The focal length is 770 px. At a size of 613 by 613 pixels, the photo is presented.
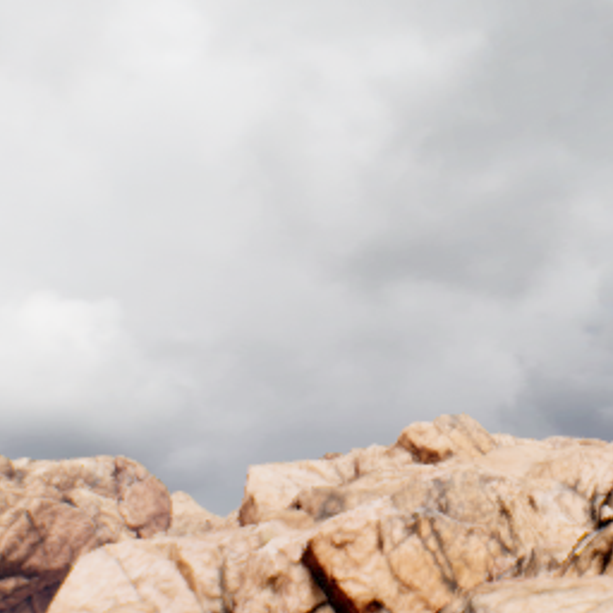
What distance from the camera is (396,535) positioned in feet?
236

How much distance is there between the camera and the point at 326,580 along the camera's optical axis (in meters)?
72.5

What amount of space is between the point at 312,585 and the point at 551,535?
23429 millimetres

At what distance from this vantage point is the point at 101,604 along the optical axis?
272ft

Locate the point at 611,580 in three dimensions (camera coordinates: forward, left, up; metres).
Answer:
(20.10, -8.20, -7.20)

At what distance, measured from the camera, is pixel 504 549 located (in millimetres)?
71651

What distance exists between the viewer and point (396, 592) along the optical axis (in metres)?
69.6

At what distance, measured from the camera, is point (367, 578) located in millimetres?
70344

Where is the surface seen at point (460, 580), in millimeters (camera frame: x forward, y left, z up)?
(69660, -14352, -23740)

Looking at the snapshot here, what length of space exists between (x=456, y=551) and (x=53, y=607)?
126ft

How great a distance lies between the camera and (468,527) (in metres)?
71.9

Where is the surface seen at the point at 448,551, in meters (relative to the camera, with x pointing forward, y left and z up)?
(70.71, -13.51, -21.58)

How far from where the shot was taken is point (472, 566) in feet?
230

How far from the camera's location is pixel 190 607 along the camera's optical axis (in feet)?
268
